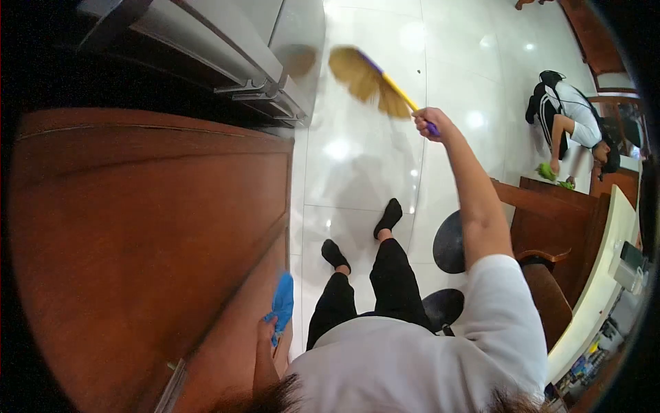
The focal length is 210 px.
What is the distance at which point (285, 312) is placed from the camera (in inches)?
24.36

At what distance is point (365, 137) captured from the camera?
1.007 meters

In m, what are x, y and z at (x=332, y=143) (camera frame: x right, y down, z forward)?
(-0.001, -0.325, 1.030)

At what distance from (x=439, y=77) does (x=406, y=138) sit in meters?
0.439

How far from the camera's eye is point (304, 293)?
1.258 meters

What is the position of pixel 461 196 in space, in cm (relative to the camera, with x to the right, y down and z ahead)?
(23.4, -2.2, 33.4)

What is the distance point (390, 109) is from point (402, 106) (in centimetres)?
6.5

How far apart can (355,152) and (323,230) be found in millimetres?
447

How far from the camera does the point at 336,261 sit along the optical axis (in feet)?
3.843

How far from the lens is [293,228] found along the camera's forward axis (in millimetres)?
1147

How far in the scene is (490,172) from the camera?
102.0 cm

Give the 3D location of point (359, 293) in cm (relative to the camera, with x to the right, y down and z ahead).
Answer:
(12.8, 41.6, 97.7)

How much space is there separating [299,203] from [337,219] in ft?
0.707

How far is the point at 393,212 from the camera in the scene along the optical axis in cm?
108.9

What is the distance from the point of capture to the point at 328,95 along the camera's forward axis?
0.977 meters

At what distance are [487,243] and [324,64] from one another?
1099mm

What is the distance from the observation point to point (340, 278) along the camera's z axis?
1.029 meters

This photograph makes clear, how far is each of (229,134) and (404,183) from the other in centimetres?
87.1
